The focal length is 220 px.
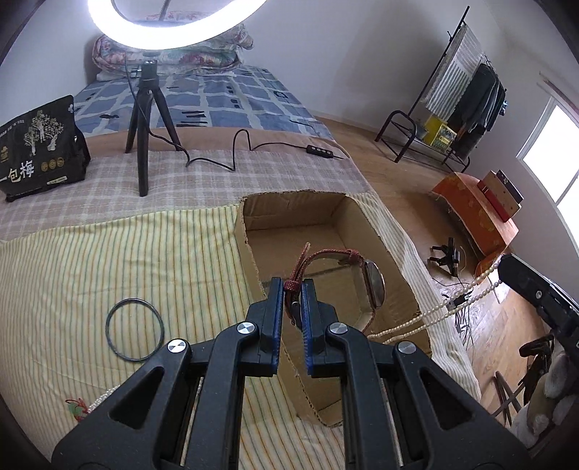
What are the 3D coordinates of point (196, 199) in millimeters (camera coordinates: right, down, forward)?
(-139, -43, 308)

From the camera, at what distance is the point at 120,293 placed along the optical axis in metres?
0.186

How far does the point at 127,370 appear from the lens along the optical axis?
140mm

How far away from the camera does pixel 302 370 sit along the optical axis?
200 mm

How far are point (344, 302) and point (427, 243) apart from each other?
1.028m

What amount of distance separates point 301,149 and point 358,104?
1578 millimetres

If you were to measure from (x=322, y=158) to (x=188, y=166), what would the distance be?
0.984 feet

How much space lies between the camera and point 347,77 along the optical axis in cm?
143.9

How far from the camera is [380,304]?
11.9 centimetres

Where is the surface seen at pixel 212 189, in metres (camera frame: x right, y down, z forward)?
(-0.122, -0.060, 0.332)

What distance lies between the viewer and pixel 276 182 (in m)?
0.395

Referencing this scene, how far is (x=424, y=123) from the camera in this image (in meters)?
1.644

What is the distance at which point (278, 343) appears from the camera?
7.5 cm

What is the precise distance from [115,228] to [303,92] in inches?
65.24

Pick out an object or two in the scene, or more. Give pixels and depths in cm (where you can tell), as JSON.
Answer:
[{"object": "necklace", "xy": [427, 320]}, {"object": "black ring bangle", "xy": [135, 330]}, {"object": "black snack bag", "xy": [36, 148]}, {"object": "wristwatch", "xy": [373, 284], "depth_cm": 12.0}, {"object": "open cardboard box", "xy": [253, 231], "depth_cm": 29.7}, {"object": "striped yellow cloth", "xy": [109, 260], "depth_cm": 20.0}]

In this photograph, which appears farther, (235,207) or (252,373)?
(235,207)

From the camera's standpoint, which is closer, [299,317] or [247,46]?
[299,317]

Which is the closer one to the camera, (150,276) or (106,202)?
(150,276)
